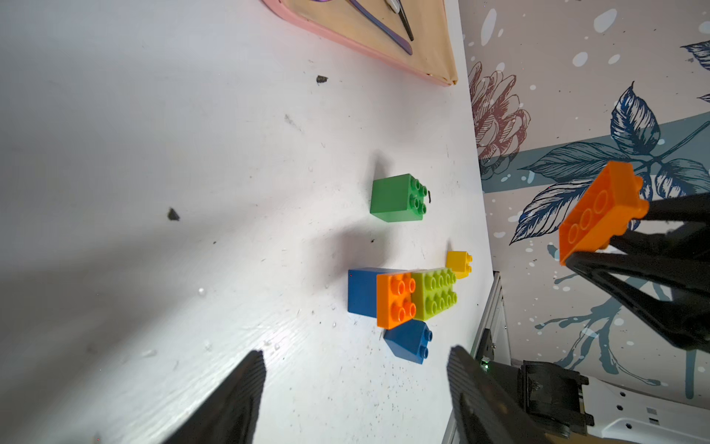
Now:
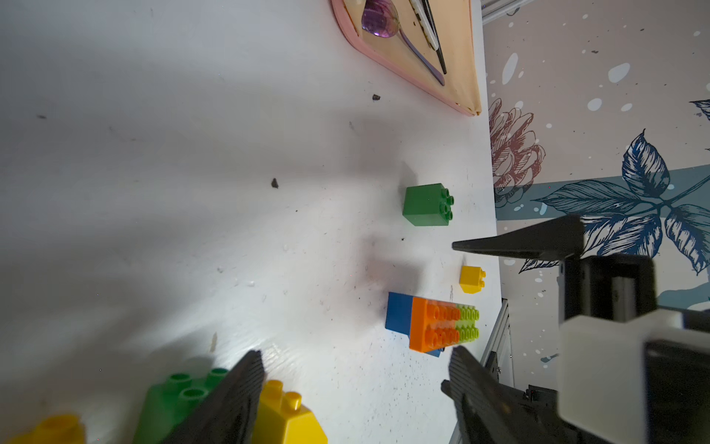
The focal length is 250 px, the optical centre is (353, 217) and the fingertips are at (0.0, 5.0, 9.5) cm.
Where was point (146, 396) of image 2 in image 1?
out of view
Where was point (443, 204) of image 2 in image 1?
[414, 197]
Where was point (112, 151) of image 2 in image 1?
out of view
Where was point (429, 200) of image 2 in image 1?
[398, 194]
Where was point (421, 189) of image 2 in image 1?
[388, 181]
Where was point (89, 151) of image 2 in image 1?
out of view
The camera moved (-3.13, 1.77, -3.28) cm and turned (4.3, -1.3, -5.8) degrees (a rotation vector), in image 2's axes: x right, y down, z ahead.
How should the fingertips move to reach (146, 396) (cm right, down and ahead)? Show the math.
Same point in image 1: out of view, so can't triangulate
Depth: about 10.0 cm
Right of the camera: about -8.3 cm
Down from the camera: about 6.7 cm
Offset = (right, down, depth) - fingertips = (-8.3, 6.7, 10.0) - (0.0, 5.0, 9.5) = (-8.3, 1.7, 0.5) cm
Between the fingers? no
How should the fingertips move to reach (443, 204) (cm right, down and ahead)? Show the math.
Same point in image 1: (414, 197)
Lens distortion: small
With the camera's turn undone = (414, 197) rotated by (-4.3, 1.3, 5.8) degrees = (421, 222)
Parallax in x = 421 - 443 = -22 px
Pixels from centre = 421 - 353 = 68 px
Depth = (focal length * move right - pixels from centre * move ahead) / parallax = (250 * (-3.13) - 68 * (-3.28)) / (-22) = (-782.5 - (-223.04)) / (-22) = -559.46 / (-22) = 25.4 cm
Right of the camera = (x - centre x) * depth / focal length = (443 - 353) * 25.4 / 250 = 9.1 cm
Down from the camera = (y - centre y) * depth / focal length = (204 - 217) * 25.4 / 250 = -1.3 cm
Offset = (right, down, depth) - fingertips = (9.1, -1.3, 25.4) - (0.0, 5.0, 9.5) = (9.1, -6.3, 15.9) cm
Between the fingers? no
